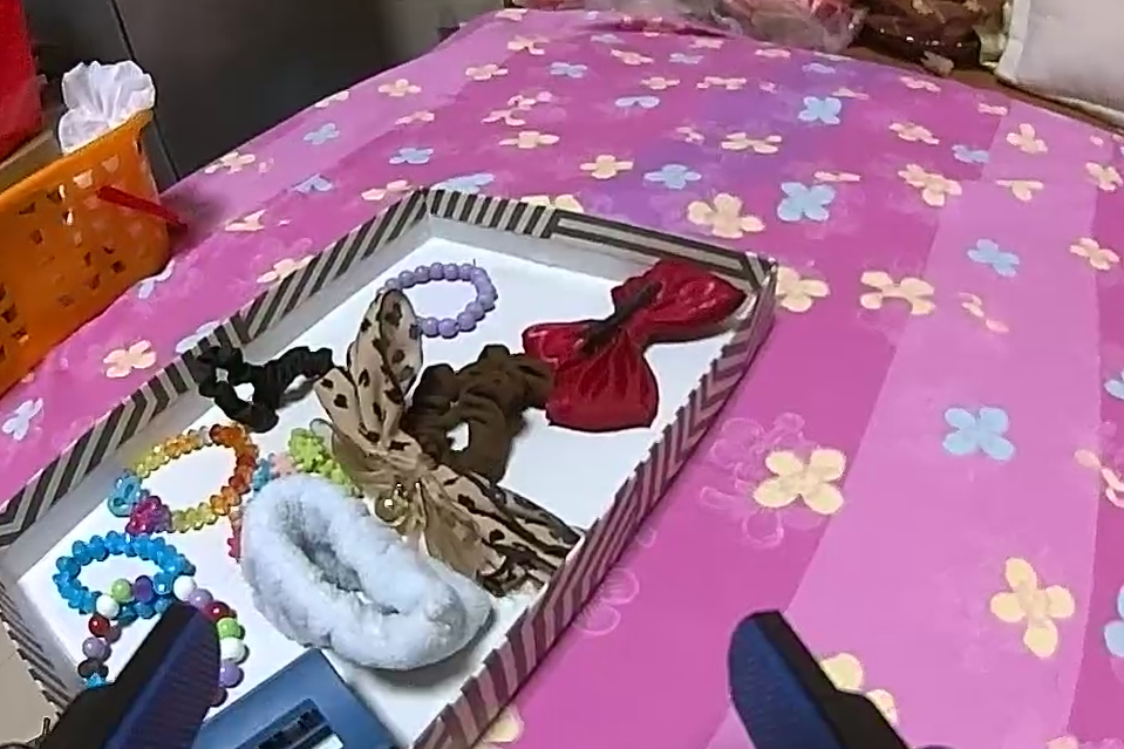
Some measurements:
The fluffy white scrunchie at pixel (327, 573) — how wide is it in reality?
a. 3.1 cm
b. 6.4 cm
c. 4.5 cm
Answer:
c
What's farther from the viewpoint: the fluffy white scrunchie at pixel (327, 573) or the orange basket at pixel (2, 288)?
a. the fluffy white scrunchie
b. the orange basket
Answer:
b
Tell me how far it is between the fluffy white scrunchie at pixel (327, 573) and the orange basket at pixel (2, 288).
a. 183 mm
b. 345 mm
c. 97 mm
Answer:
b
